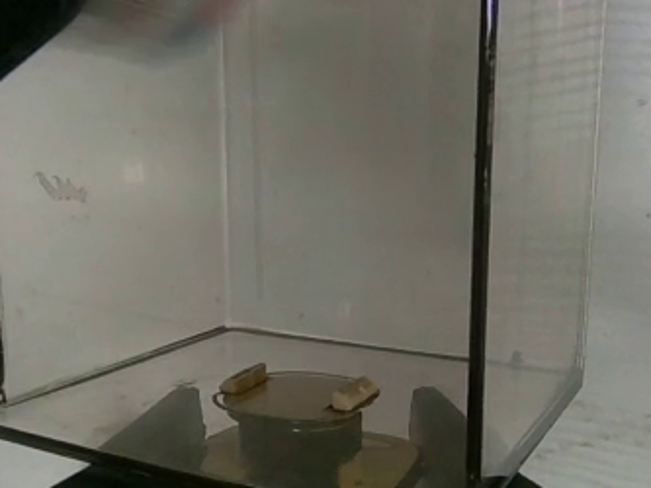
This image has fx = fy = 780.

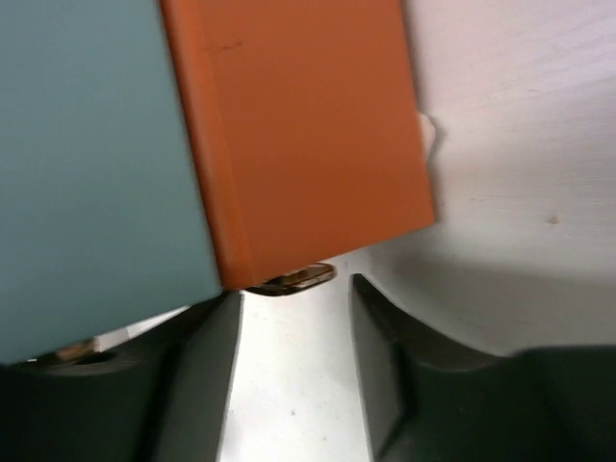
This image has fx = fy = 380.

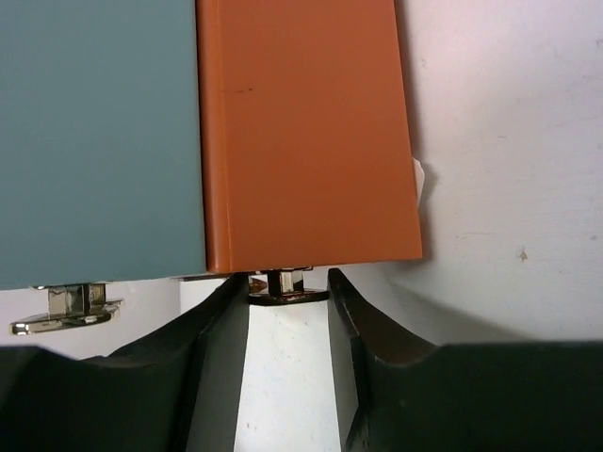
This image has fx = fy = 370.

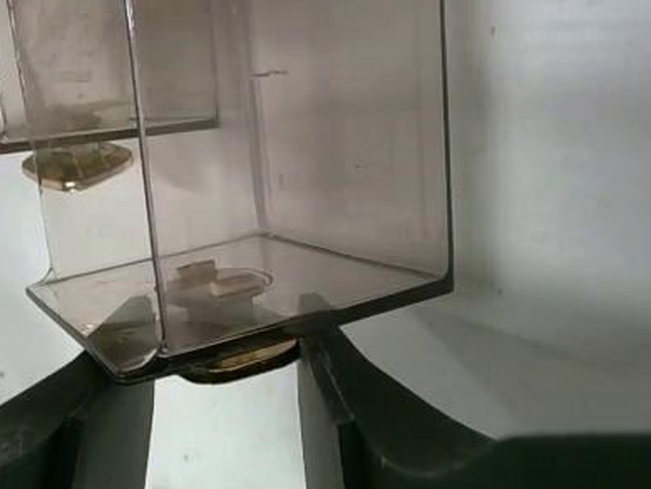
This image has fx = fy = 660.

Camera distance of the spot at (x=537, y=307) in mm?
130
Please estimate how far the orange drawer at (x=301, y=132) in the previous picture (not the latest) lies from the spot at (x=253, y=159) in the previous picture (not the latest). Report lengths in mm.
18
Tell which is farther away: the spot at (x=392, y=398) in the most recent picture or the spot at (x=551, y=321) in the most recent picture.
spot at (x=551, y=321) in the most recent picture
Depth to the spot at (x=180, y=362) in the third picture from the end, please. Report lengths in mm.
78
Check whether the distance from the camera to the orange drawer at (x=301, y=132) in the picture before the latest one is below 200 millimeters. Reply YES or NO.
YES
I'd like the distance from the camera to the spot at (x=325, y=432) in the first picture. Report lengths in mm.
119
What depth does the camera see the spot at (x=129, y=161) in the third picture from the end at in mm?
69
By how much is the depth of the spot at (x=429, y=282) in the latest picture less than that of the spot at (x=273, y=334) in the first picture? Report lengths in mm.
123
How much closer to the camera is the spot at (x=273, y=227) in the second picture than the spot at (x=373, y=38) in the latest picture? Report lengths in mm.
58
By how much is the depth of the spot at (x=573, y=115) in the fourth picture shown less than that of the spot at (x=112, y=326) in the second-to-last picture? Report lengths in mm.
770
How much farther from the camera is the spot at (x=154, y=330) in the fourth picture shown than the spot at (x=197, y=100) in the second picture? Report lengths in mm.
48
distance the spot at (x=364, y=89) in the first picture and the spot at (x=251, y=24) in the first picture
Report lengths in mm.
45
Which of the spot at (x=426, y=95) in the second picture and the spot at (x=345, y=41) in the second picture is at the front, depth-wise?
spot at (x=345, y=41) in the second picture
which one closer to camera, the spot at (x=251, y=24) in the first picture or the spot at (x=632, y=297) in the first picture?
spot at (x=632, y=297) in the first picture
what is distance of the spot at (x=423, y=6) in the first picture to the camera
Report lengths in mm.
225
